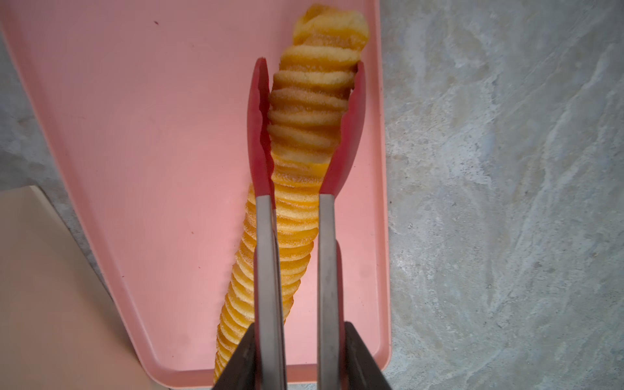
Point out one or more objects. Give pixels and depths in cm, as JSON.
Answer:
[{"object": "pink tray", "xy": [151, 135], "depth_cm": 18.2}, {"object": "long ridged baguette", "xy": [304, 135], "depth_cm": 11.1}]

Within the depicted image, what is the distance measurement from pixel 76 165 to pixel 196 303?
159 millimetres

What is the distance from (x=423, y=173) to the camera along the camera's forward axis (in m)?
0.181

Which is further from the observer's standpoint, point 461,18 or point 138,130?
point 138,130

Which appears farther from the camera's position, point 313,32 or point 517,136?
point 517,136

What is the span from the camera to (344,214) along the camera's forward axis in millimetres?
191

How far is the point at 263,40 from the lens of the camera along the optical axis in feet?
0.521

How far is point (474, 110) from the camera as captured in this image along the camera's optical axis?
0.165m

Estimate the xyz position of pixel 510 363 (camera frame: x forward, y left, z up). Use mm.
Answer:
(225, -216, -150)

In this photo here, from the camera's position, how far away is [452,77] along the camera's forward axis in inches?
6.33

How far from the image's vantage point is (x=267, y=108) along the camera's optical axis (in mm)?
113

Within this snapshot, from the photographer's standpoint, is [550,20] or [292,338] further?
[292,338]

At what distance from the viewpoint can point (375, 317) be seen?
8.62 inches

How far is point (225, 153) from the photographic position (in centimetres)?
18.3

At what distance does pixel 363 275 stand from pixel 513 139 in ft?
0.511

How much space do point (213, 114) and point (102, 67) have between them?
0.296ft

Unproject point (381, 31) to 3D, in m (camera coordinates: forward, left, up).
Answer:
(0.156, -0.056, 0.117)

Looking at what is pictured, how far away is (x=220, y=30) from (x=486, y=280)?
29.7 centimetres
